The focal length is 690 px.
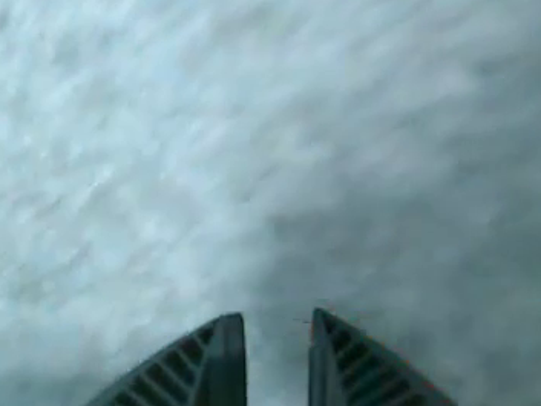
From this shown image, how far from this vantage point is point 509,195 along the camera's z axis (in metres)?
0.12

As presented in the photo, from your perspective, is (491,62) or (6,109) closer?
(491,62)

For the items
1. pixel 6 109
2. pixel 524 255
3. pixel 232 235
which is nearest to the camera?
pixel 524 255

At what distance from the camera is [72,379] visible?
154 mm

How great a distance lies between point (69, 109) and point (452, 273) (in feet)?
0.30

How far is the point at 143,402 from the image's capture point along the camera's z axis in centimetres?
10.2

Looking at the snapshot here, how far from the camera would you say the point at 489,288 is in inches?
4.84

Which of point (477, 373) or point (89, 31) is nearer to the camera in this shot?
point (477, 373)

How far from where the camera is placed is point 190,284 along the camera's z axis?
0.14m

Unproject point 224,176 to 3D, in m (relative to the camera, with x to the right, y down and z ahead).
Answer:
(-0.009, -0.005, 0.143)

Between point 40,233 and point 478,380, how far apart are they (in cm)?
10.0

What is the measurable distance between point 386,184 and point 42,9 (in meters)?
0.09

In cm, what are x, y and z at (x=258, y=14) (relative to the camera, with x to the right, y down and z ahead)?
(-0.2, -3.9, 14.2)

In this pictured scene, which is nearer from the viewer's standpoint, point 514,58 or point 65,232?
point 514,58

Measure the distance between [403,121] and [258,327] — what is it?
49 millimetres

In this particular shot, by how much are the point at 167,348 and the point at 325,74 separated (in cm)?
6.1

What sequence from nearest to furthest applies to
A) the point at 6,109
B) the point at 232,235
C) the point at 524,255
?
1. the point at 524,255
2. the point at 232,235
3. the point at 6,109

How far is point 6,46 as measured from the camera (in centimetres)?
16.6

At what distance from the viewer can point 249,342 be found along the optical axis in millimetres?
139

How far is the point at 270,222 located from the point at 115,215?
3.6 centimetres

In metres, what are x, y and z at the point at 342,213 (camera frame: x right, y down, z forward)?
(0.014, 0.002, 0.133)

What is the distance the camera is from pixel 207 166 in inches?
5.68

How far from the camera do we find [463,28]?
0.13 m
